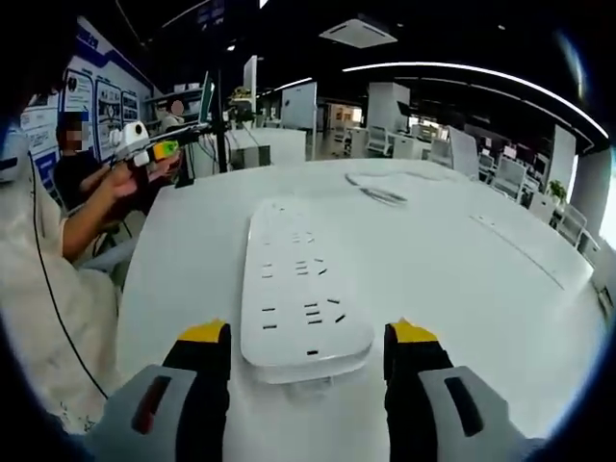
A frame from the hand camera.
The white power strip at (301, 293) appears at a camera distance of 11.1 cm.
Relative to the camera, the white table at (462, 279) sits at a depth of 17.5 cm.
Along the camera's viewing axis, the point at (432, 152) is 277.3 cm out.
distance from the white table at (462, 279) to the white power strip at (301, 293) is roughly 18.9 cm
